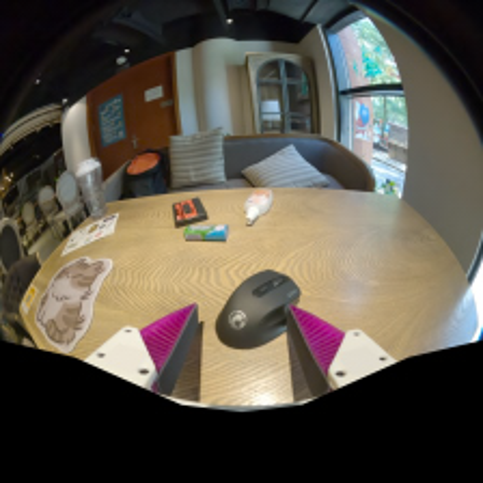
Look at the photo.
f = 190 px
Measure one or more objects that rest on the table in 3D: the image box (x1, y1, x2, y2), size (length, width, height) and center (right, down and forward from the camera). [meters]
1. black computer mouse: [216, 270, 300, 349], [0.108, 0.064, 0.038], [0.023, 0.080, 0.207] m

